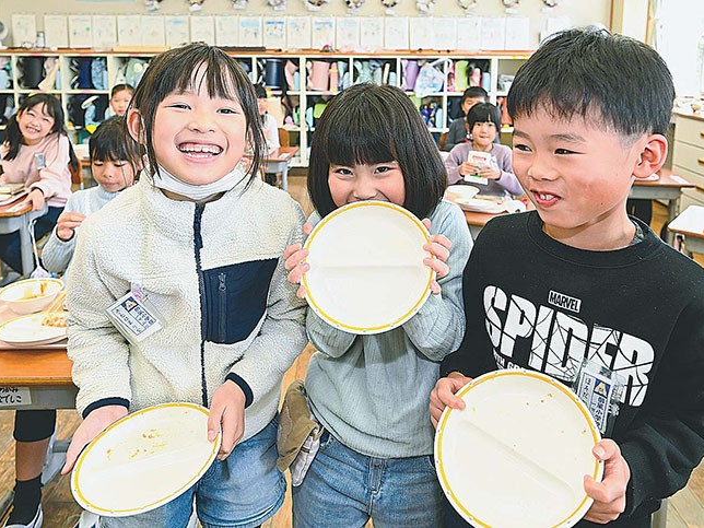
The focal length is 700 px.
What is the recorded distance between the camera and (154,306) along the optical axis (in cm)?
131

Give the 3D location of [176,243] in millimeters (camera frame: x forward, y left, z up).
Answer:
(1291, 325, 39)

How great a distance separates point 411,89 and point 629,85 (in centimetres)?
750

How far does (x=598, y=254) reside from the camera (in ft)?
3.60

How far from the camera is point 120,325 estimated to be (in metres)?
1.30

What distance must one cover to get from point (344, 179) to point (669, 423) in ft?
2.20

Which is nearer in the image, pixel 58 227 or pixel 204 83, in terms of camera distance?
pixel 204 83

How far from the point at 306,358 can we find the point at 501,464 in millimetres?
2616

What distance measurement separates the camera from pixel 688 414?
1073 mm

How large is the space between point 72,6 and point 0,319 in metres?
7.86

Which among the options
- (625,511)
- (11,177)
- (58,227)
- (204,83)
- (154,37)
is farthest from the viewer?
(154,37)

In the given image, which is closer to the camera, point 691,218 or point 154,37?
point 691,218

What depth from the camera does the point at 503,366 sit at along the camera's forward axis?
1215 millimetres

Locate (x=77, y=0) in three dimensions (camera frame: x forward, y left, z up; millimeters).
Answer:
(8539, 3371, 3230)

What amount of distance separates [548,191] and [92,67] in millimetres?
8303

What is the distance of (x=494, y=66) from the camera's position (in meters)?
8.16

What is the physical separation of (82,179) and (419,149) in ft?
13.7

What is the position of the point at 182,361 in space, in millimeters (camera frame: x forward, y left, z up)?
(1322, 323, -185)

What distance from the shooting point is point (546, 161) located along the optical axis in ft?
3.35

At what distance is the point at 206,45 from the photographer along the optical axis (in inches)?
51.0

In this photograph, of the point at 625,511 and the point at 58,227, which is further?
the point at 58,227

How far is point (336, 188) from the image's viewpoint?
1.27 m

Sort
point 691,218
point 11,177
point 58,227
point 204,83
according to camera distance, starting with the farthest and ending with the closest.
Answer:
point 11,177 → point 691,218 → point 58,227 → point 204,83
